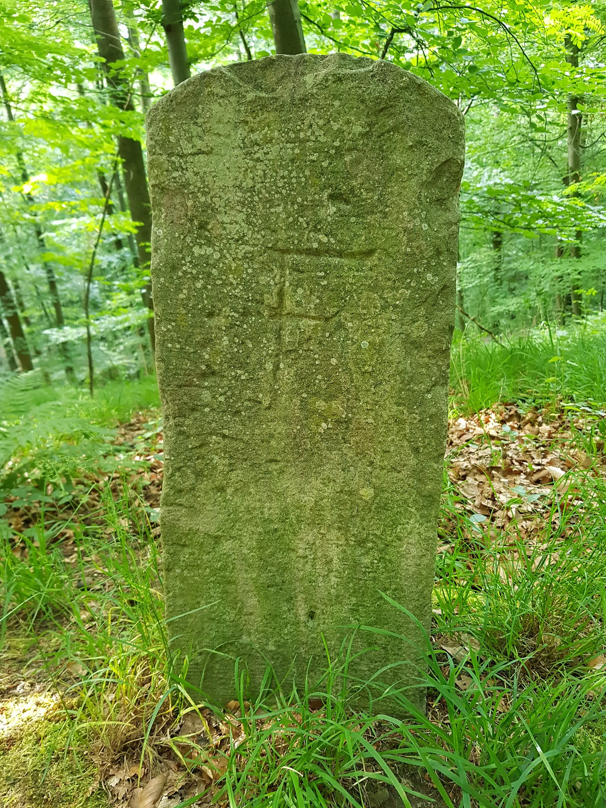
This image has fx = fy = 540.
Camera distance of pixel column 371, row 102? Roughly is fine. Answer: About 723 mm.
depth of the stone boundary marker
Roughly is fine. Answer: 782 mm or so.
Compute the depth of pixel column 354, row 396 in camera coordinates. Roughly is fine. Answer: About 778 mm from the camera.
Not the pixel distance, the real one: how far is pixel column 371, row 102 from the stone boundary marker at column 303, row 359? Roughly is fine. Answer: Best guess: 357 mm.
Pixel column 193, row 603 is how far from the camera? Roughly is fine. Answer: Maybe 838 mm.
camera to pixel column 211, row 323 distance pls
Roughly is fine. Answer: That's 777 mm.
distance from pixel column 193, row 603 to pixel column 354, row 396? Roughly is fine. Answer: The distance is about 410 mm.
